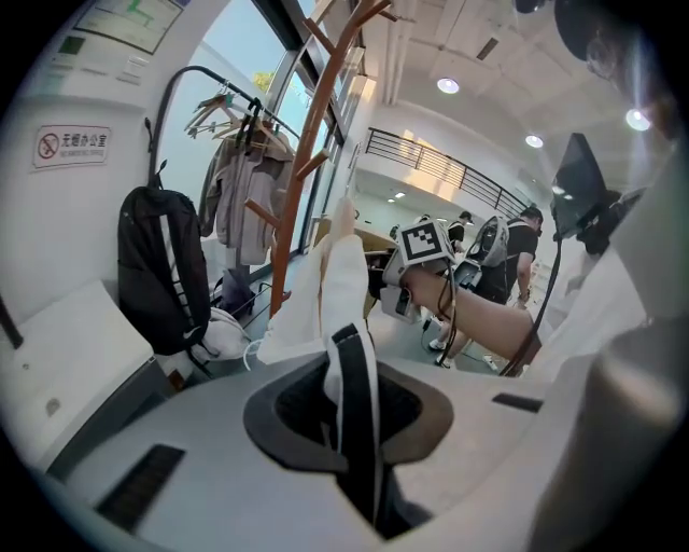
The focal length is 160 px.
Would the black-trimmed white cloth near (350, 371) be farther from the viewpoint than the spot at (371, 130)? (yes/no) No
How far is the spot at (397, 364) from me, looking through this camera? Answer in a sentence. I'd say 3.1 inches.
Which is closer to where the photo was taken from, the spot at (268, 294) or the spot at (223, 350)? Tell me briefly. Should be the spot at (223, 350).
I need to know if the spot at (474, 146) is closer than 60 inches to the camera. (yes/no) No
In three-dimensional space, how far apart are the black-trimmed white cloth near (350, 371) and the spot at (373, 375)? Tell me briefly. Roughly 0.5 inches.
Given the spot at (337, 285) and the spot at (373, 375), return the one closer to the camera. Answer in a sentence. The spot at (373, 375) is the nearer one.
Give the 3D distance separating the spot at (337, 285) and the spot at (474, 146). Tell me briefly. roughly 245.9 inches
